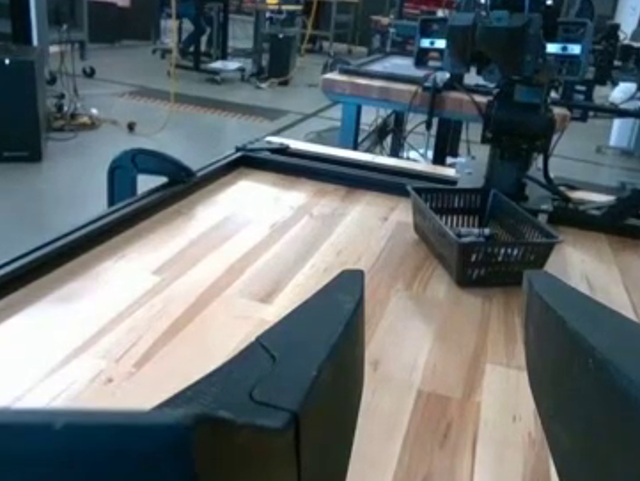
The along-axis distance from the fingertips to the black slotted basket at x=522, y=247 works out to 39.9 centimeters.
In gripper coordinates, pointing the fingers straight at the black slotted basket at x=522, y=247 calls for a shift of 10.6 centimeters to the right and 17.2 centimeters down.
